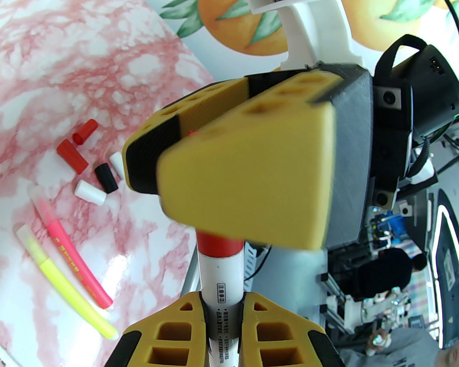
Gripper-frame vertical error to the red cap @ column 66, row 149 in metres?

0.023 metres up

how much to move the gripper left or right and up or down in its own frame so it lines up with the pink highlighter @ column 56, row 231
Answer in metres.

0.136 metres to the left; 0.031 metres down

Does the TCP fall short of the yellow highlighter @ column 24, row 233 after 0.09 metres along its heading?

No

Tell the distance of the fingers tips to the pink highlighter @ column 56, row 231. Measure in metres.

0.159 metres

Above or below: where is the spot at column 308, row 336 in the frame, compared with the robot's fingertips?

Below

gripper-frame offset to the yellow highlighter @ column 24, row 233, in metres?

0.159 metres to the left; 0.020 metres down; 0.056 metres forward

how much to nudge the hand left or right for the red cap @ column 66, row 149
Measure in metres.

0.143 metres to the left

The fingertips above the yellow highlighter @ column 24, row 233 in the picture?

No

